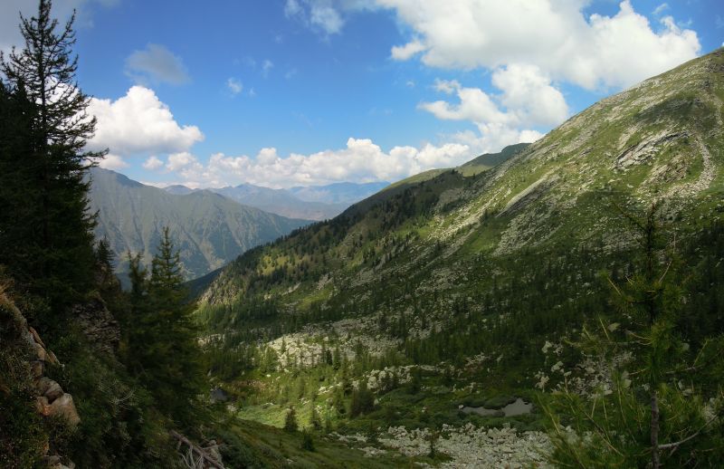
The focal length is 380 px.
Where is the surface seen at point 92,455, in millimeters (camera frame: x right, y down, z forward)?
(-9410, 7733, 13336)

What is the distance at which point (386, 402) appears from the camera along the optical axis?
251 feet

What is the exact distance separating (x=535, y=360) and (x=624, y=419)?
223 ft

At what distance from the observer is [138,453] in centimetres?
1617

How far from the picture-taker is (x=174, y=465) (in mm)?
17469

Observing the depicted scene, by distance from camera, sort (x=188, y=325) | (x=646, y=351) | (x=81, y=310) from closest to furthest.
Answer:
1. (x=646, y=351)
2. (x=81, y=310)
3. (x=188, y=325)

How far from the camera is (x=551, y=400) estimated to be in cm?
1208

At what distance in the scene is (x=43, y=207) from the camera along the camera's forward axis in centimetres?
2050

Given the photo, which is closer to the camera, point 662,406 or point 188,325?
point 662,406

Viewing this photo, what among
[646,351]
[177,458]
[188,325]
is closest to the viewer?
[646,351]

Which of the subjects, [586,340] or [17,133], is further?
[17,133]

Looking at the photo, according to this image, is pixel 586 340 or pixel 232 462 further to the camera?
pixel 232 462

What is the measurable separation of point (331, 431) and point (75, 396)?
58821 millimetres

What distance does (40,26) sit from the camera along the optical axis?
21094mm

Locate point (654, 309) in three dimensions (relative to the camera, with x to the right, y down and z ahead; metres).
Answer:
(7.81, 1.99, 10.18)

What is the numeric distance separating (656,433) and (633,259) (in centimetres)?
458

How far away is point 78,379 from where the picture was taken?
14.8 metres

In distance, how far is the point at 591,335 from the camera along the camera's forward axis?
434 inches

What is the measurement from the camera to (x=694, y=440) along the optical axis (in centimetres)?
1024

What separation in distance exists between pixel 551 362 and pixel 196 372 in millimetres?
61100

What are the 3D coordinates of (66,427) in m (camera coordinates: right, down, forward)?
(-9.33, 6.10, 12.05)

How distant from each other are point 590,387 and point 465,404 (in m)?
20.9

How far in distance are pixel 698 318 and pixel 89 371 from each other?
2672 inches
